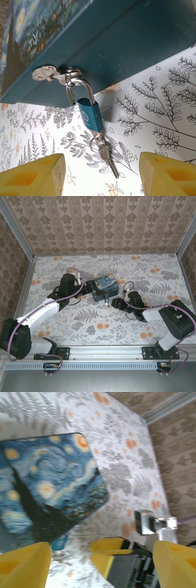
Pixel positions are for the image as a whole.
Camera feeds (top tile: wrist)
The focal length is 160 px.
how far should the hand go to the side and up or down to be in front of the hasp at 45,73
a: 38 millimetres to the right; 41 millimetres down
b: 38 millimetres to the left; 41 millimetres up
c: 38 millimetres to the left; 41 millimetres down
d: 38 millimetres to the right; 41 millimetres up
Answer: b: 38 millimetres to the left; 41 millimetres up
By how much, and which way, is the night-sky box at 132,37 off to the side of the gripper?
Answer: 17 millimetres to the right
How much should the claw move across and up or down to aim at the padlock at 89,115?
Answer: 10 millimetres to the left; 3 millimetres up
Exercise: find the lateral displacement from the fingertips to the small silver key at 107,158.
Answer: 5 millimetres to the right
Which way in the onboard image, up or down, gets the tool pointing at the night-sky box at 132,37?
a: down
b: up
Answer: b: up
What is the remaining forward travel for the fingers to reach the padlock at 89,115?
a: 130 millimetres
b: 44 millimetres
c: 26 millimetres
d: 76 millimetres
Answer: b: 44 millimetres
